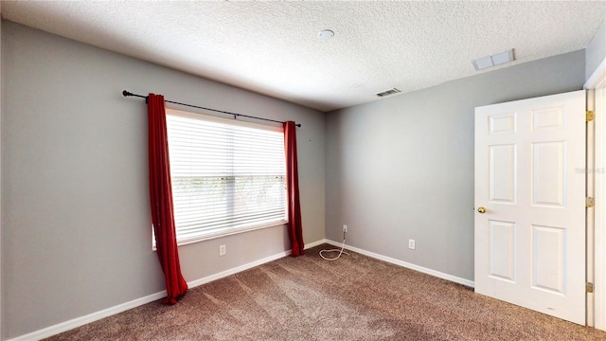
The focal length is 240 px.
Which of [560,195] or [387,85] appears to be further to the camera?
[387,85]

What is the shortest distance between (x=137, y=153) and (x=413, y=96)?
3361 mm

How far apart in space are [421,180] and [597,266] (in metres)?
1.62

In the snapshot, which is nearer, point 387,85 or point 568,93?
point 568,93

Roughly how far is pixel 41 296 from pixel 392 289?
3.20m

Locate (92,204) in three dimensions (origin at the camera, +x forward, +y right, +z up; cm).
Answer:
(212, -187, -30)

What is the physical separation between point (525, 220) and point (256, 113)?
10.7 feet

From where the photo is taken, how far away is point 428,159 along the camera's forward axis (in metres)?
3.12

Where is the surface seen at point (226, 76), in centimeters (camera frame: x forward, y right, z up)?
(278, -89, 109)

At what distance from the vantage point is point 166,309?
230cm

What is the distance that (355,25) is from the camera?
1804 mm

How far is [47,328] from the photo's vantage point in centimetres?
192

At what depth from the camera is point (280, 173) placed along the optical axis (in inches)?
147

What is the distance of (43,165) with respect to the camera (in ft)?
6.28

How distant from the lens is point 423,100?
3143mm

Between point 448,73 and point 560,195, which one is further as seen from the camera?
point 448,73

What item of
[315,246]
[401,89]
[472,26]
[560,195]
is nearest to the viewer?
[472,26]

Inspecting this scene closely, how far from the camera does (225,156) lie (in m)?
3.05

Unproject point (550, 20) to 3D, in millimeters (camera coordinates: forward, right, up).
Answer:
(1729, 1790, 1085)

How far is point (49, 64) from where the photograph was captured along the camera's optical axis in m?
1.95

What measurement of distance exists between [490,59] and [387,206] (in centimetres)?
209

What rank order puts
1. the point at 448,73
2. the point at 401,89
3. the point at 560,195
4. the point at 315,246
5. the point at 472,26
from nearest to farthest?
the point at 472,26 < the point at 560,195 < the point at 448,73 < the point at 401,89 < the point at 315,246

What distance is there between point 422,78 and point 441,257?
219cm
